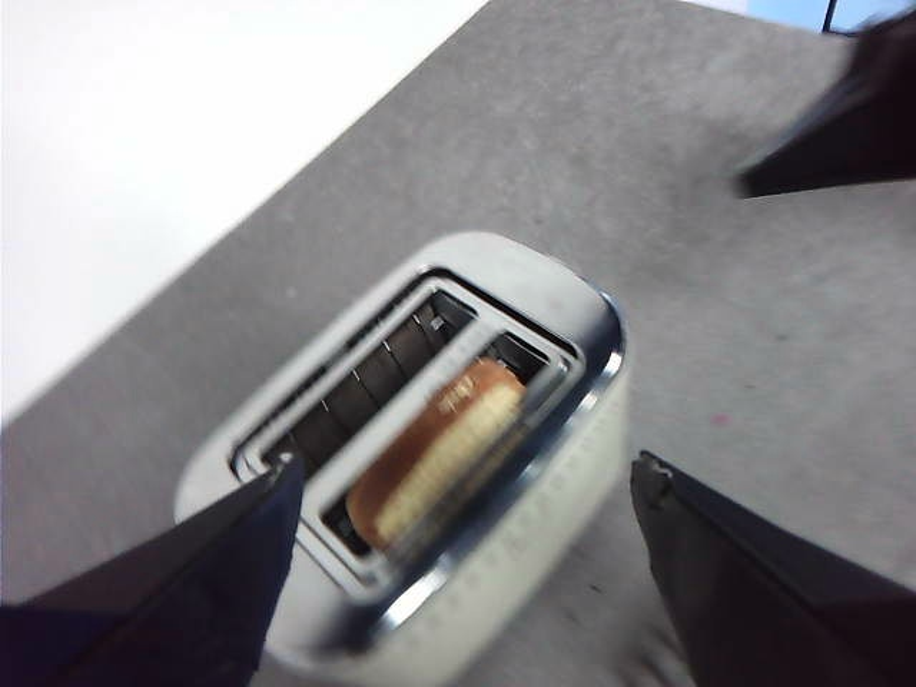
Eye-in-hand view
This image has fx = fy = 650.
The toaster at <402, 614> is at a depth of 0.295 m.
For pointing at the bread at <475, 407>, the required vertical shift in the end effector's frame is down.
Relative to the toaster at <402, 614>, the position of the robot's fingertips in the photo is higher.
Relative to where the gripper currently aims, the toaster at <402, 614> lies 0.030 m left and 0.146 m down.
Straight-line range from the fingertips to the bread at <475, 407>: 0.164 m.
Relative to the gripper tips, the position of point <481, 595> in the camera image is lower.
